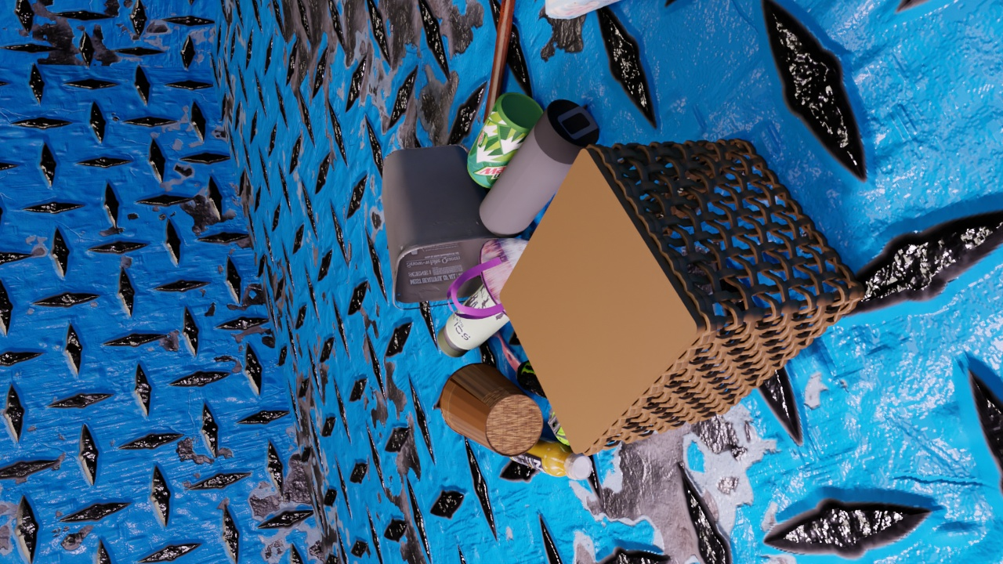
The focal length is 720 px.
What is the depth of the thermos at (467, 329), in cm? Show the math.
Opposite edges: (440, 349), (494, 302)
True span across the view ~ 12.5 cm
Span in the image = sqrt((494 - 440)**2 + (349 - 302)**2) = 72 px
Depth = focal length * true span / span in the image = 720 * 12.5 / 72 = 125.0 cm
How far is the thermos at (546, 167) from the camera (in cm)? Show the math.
Opposite edges: (584, 107), (489, 230)
True span across the view ~ 22.9 cm
Span in the image = sqrt((584 - 489)**2 + (230 - 107)**2) = 155 px
Depth = focal length * true span / span in the image = 720 * 22.9 / 155 = 106.4 cm
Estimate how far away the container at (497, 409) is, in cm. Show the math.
Opposite edges: (449, 377), (531, 448)
True span across the view ~ 17.9 cm
Span in the image = sqrt((531 - 449)**2 + (448 - 377)**2) = 108 px
Depth = focal length * true span / span in the image = 720 * 17.9 / 108 = 119.3 cm
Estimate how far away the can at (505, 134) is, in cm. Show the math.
Opposite edges: (527, 95), (470, 177)
True span across the view ~ 15.5 cm
Span in the image = sqrt((527 - 470)**2 + (177 - 95)**2) = 100 px
Depth = focal length * true span / span in the image = 720 * 15.5 / 100 = 111.6 cm
